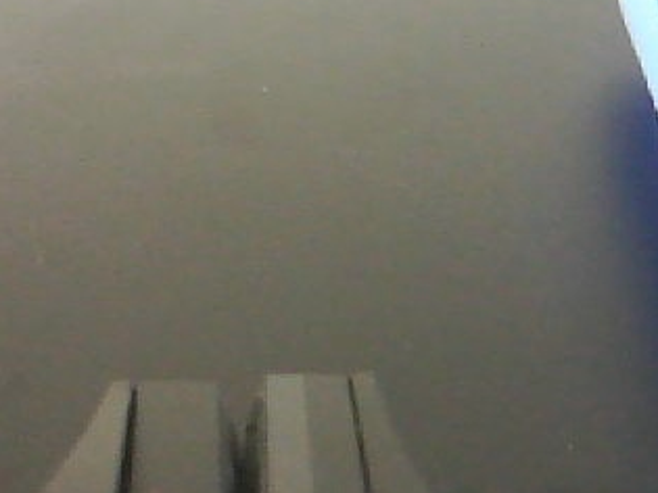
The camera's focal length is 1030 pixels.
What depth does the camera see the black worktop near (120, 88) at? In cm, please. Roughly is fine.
Roughly 42 centimeters
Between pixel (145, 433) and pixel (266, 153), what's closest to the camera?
Pixel (145, 433)
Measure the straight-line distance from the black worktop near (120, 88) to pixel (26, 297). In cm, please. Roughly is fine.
Roughly 13 centimeters
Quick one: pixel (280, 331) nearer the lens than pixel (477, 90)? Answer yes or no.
Yes
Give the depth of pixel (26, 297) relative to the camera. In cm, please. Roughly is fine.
Roughly 32 centimeters
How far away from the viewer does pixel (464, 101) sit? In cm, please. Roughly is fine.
Roughly 41 centimeters
